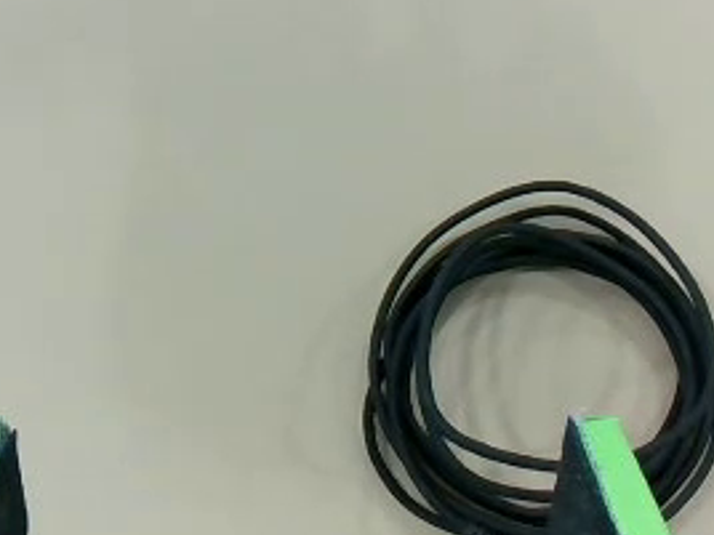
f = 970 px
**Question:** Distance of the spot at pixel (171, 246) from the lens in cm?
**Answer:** 41 centimeters

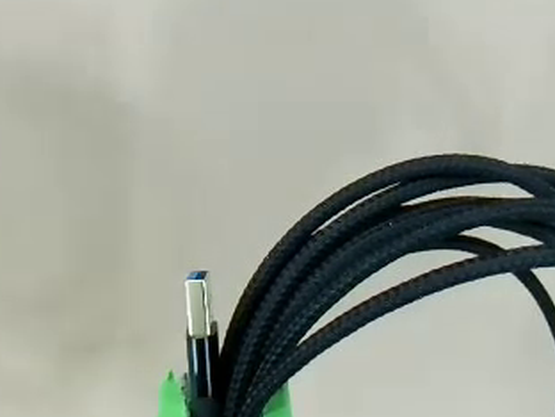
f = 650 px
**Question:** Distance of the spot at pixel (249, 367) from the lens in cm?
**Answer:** 13 centimeters

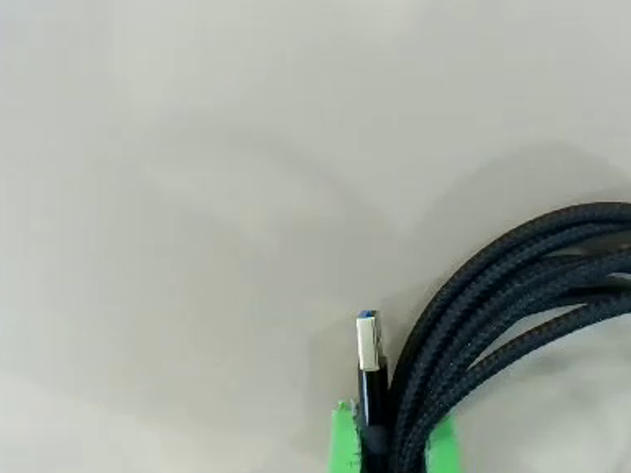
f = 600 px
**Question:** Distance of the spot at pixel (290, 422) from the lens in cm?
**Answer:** 15 centimeters

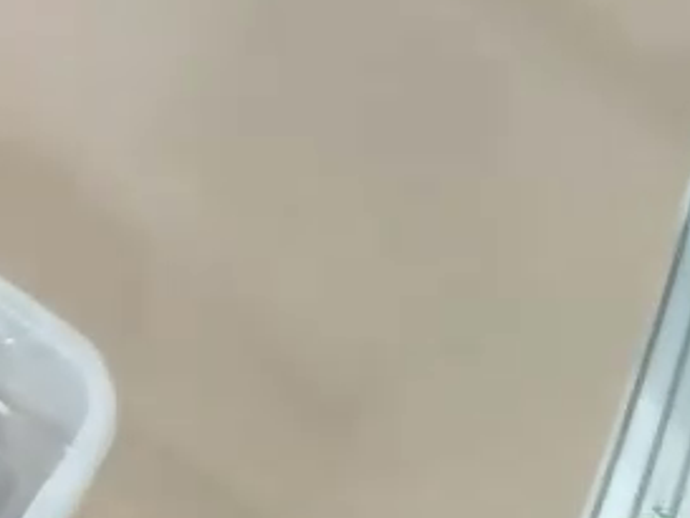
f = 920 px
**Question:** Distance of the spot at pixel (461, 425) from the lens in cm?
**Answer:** 51 centimeters

